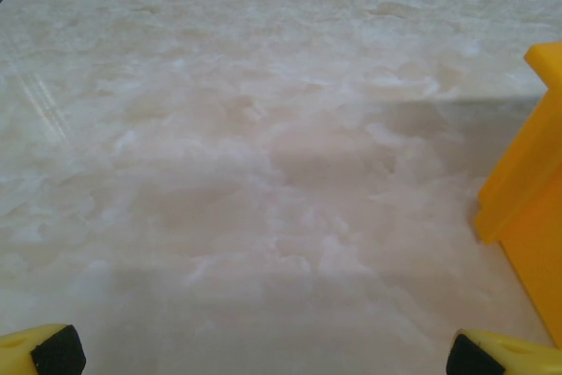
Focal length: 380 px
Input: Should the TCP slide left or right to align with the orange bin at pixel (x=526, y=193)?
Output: right
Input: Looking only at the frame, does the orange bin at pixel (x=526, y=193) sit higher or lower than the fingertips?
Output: higher
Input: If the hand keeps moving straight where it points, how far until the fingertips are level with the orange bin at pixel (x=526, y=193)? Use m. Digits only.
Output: 0.066
